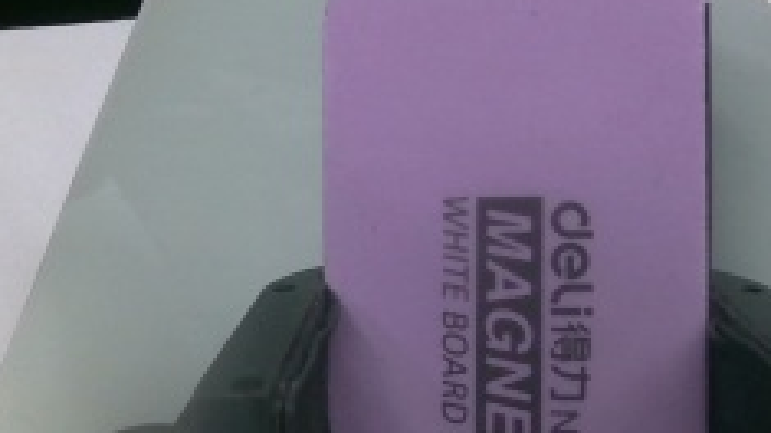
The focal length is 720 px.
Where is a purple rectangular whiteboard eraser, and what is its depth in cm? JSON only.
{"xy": [516, 60], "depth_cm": 8.5}
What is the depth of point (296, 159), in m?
0.167
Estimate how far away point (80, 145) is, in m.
0.400
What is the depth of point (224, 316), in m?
0.181
